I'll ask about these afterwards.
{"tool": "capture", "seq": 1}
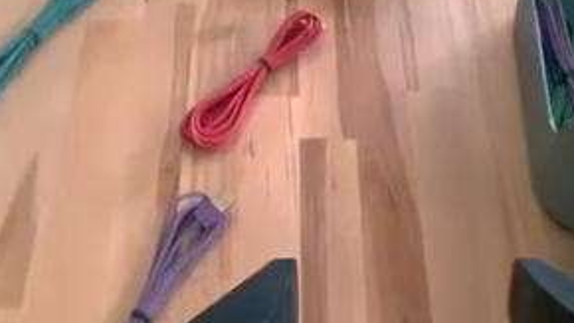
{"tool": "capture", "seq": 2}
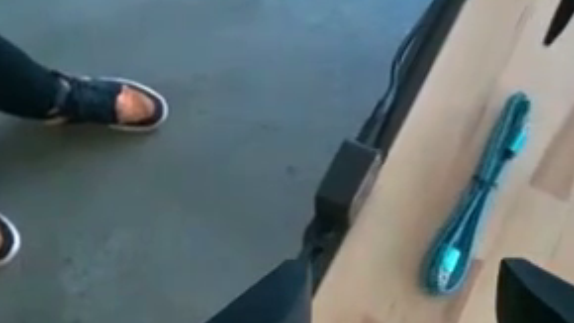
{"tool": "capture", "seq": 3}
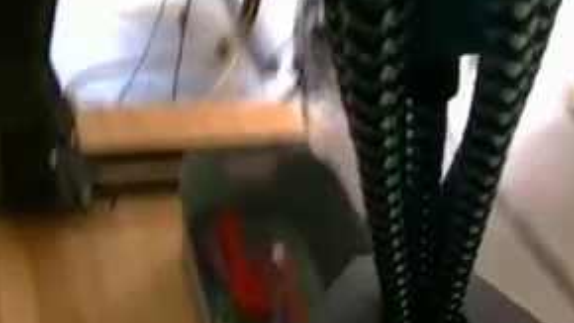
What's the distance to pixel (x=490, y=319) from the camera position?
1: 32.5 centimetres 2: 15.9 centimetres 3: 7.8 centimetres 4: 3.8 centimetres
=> 3
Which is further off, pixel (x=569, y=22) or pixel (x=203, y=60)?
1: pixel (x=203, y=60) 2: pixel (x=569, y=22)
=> 2
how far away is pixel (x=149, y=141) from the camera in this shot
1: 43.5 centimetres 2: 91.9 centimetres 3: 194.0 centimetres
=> 2
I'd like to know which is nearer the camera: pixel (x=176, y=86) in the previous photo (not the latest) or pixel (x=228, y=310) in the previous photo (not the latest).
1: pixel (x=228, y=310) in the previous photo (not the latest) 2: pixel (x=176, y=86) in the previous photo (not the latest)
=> 1
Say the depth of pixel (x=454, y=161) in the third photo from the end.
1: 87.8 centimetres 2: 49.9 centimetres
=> 2
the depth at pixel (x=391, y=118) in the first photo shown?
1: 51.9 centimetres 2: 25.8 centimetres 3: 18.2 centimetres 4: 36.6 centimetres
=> 1
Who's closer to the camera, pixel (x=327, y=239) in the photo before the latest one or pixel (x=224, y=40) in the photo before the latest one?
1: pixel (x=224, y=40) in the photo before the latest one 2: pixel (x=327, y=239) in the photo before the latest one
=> 2
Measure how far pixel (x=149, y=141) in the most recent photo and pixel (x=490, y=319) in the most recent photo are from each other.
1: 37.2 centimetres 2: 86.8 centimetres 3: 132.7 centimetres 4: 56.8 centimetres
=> 2
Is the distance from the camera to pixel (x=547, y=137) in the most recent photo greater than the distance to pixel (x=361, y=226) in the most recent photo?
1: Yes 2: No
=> 1
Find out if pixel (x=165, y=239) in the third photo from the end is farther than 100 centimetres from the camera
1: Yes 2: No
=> 2
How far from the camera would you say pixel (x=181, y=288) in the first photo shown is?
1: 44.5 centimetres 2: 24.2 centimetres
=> 1
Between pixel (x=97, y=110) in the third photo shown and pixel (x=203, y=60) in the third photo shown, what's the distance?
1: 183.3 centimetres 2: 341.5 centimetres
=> 1
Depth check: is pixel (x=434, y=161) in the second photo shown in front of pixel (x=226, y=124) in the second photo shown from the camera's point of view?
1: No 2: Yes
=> 2
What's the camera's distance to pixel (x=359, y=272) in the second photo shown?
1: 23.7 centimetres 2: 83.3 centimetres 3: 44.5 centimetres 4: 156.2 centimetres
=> 3
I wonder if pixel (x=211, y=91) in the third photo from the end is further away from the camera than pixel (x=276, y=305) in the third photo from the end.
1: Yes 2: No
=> 1
